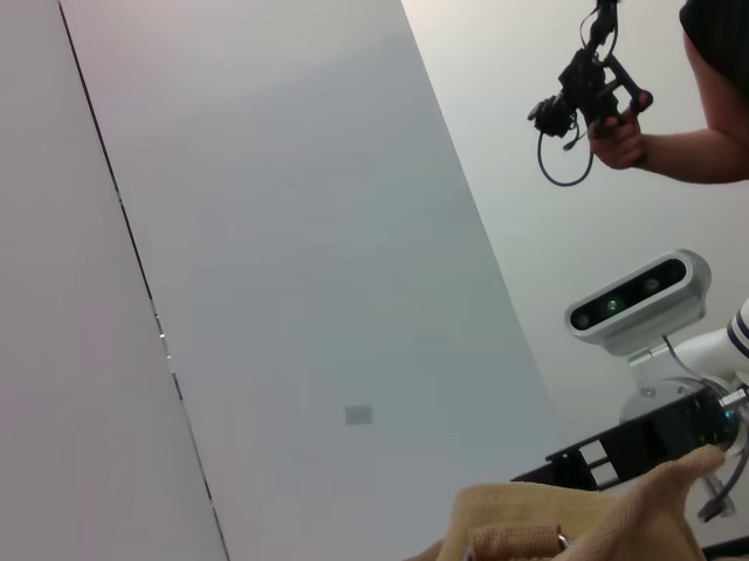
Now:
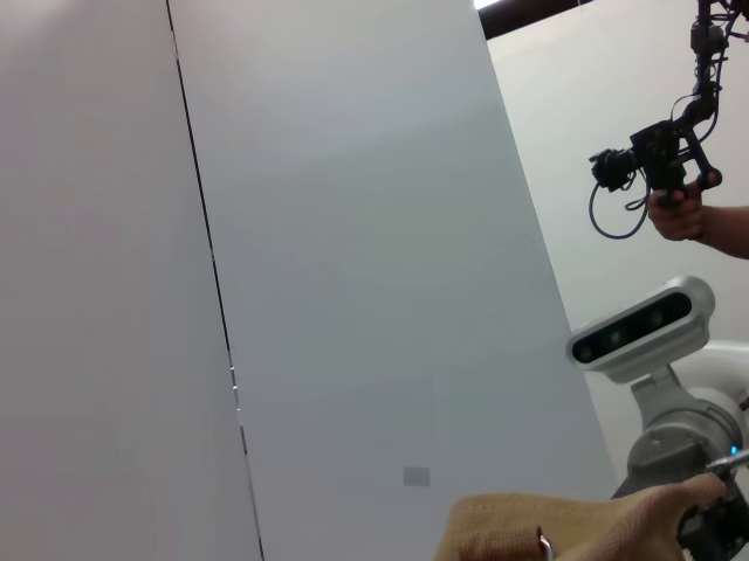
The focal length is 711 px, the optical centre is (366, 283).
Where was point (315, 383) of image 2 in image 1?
[245, 325]
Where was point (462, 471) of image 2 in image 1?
[400, 395]
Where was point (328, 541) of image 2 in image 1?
[274, 477]
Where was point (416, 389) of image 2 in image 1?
[348, 321]
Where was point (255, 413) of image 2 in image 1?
[187, 360]
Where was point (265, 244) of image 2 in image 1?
[176, 186]
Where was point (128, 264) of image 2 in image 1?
[30, 221]
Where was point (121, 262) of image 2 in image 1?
[22, 219]
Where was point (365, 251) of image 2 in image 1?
[284, 186]
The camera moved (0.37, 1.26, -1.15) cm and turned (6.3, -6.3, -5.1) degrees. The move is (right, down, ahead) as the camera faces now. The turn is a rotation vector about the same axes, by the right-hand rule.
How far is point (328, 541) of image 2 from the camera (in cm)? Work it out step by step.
Match in image 1: (274, 477)
Lens distortion: small
With the camera's turn undone = (274, 477) rotated by (-6.3, 6.3, 5.1) degrees = (330, 556)
Disparity in y = 556 − 541 = 15 px
Pixels from centre = 556 − 283 = 273 px
Depth = (focal length × move down − pixels from centre × move ahead) / disparity = (711 × 1.26 − 273 × (-1.15)) / 15 = (895.86 − (-313.95)) / 15 = 1209.81 / 15 = 80.7 cm
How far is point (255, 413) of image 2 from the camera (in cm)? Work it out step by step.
Match in image 1: (187, 360)
Lens distortion: small
With the camera's turn undone = (187, 360) rotated by (-6.3, 6.3, 5.1) degrees = (256, 425)
Disparity in y = 425 − 413 = 12 px
Pixels from centre = 425 − 283 = 142 px
Depth = (focal length × move down − pixels from centre × move ahead) / disparity = (711 × 1.26 − 142 × (-1.15)) / 12 = (895.86 − (-163.3)) / 12 = 1059.16 / 12 = 88.3 cm
